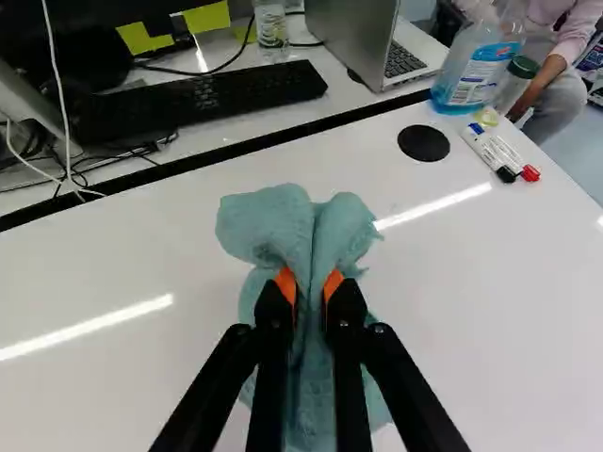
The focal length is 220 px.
Looking at the glossy tabletop seen at (509, 312) and pixel (429, 153), the one further back is pixel (429, 153).
Out of pixel (280, 29) and pixel (513, 362), closest to the camera is pixel (513, 362).
The distance from the camera to pixel (332, 325) is 12cm.
Relative to the camera, pixel (228, 46) is deeper than pixel (203, 18) by 15cm.
The distance separating the glossy tabletop seen at (509, 312) and pixel (533, 436) is roughly 13cm.
The distance from the camera to pixel (533, 436) comes out to 22cm.
Pixel (203, 18) lies at a distance from pixel (332, 325) of about 54cm.
Between pixel (228, 46) and pixel (429, 153), the distance is 53cm.
